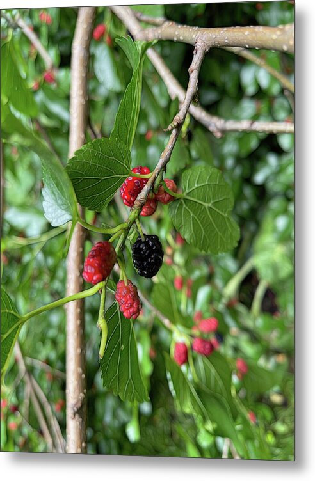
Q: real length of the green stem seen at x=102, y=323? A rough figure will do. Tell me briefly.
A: Roughly 3 cm.
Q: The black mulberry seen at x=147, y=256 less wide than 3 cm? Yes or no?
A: Yes.
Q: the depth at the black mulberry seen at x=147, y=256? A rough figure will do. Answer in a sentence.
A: I'd say 42 cm.
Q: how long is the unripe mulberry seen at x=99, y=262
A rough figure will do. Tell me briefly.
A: Maybe 2 cm.
